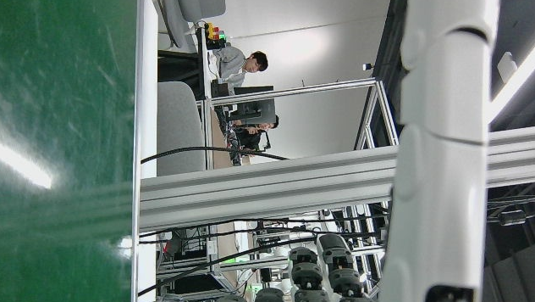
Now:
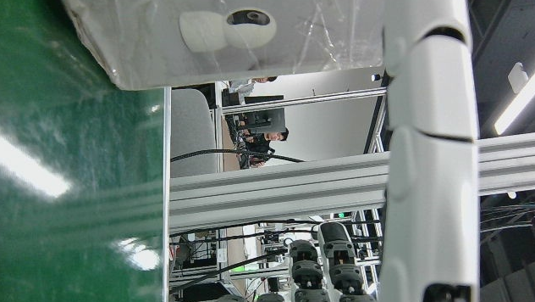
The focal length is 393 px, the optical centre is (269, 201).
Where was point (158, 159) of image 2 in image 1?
[127, 163]
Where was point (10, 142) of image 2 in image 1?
out of view
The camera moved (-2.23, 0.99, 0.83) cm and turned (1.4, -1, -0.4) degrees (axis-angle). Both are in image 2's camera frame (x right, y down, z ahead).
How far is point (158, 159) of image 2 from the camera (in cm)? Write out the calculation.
Match in image 1: (127, 163)
Lens distortion: small
Without the rotation = (127, 163) rotated by (-1.4, 1, 0.4) degrees = (135, 172)
Parallax in x = 135 - 158 = -23 px
Pixels from centre = 135 - 269 = -134 px
Depth = (focal length * move right - pixels from centre * move ahead) / parallax = (393 * (-2.23) - (-134) * 0.83) / (-23) = (-876.39 - (-111.22)) / (-23) = -765.17 / (-23) = 33.3 cm
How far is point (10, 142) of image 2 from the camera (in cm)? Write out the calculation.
Match in image 1: out of view, so can't triangulate
Depth ~ 14.0 cm
